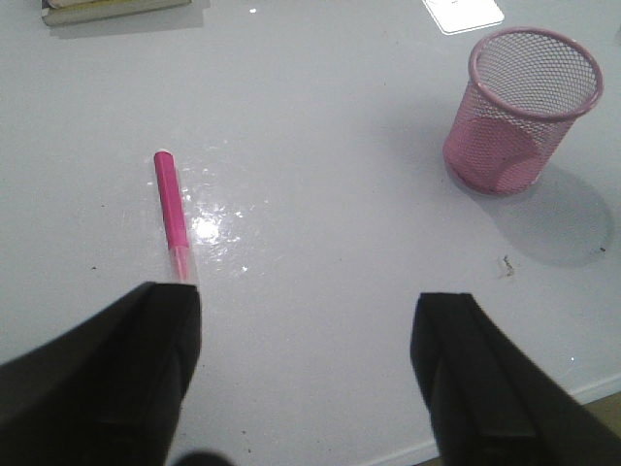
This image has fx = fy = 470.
Q: Is the surface at (314, 51) located more distant from the camera compared to the surface at (222, 347)?
A: Yes.
Q: What is the distance between the camera and the surface at (91, 159)? Use a full sentence.
A: The surface at (91, 159) sits 0.417 meters from the camera.
Q: Does the surface at (203, 202) appear deeper in the image than the surface at (389, 40)?
A: No.
Q: I want to know how far the surface at (437, 436) is from the camera. Use a full sentence.
A: Along the camera's viewing axis, the surface at (437, 436) is 0.094 meters out.
Q: So how far away from us is the surface at (24, 187) in this picture? Use a full sentence.
A: Seen from the camera, the surface at (24, 187) lies at a depth of 0.403 meters.
Q: How much distance lies between the surface at (222, 347) and the surface at (24, 187), point to point? Use a full sentence.
A: The distance of the surface at (222, 347) from the surface at (24, 187) is about 0.224 meters.
Q: Tell me how far it is between the surface at (314, 51) and the surface at (91, 159). Use a full sentence.
A: A string stretched from the surface at (314, 51) to the surface at (91, 159) would measure 0.236 meters.
